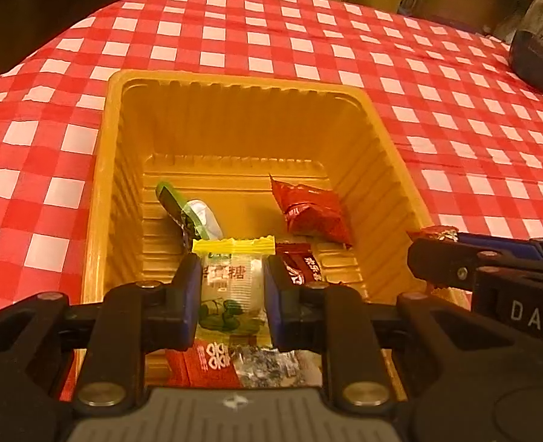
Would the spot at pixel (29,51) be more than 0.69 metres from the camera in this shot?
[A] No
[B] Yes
[B] Yes
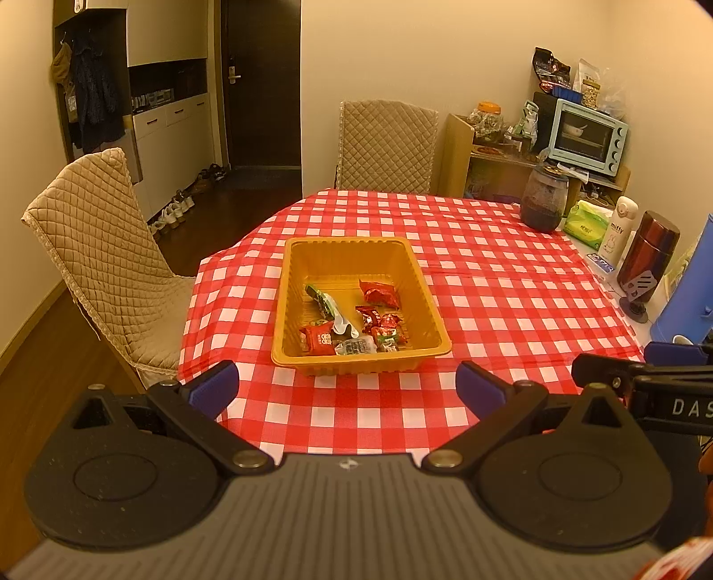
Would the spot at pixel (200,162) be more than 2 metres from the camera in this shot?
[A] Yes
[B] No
[A] Yes
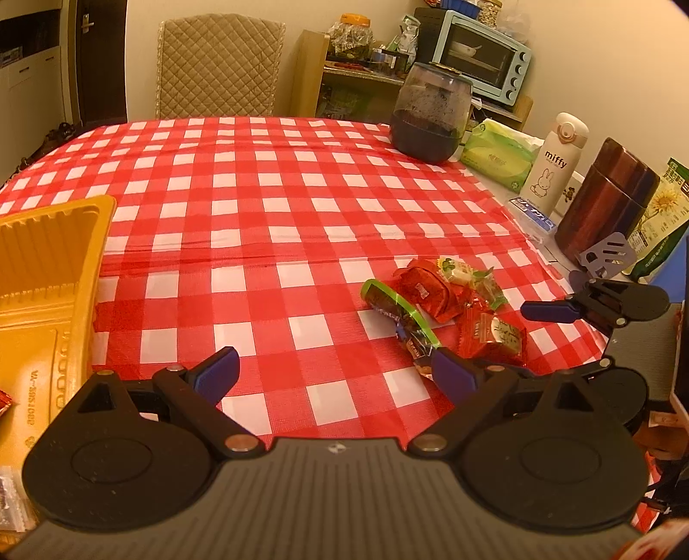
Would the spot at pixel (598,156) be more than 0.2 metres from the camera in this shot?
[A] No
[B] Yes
[B] Yes
